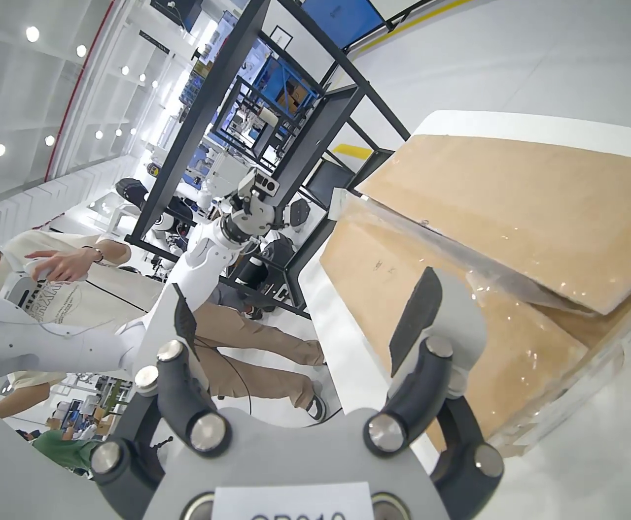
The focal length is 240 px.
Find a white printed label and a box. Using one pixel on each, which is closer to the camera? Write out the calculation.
White printed label: at (329, 501), depth ≈ 4.5 cm
Box: at (546, 362), depth ≈ 13.8 cm
Comparison: 4.5 < 13.8
Closer: white printed label
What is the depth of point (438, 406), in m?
0.063
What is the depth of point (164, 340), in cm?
8.5
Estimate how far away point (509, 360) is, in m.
0.153
